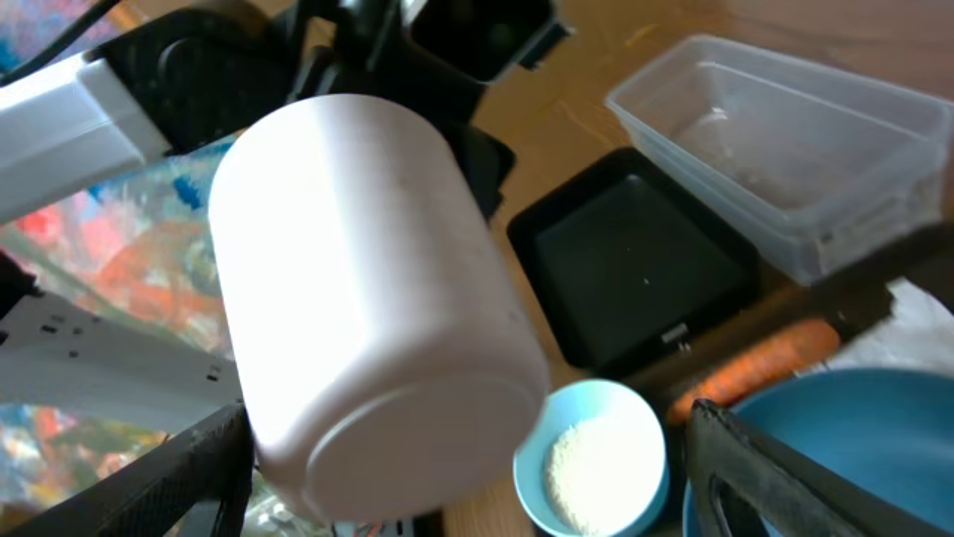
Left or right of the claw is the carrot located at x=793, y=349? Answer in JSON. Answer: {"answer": "right"}
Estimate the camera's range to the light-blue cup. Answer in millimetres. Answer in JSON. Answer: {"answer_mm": 400}
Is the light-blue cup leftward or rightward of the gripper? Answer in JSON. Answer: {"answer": "right"}
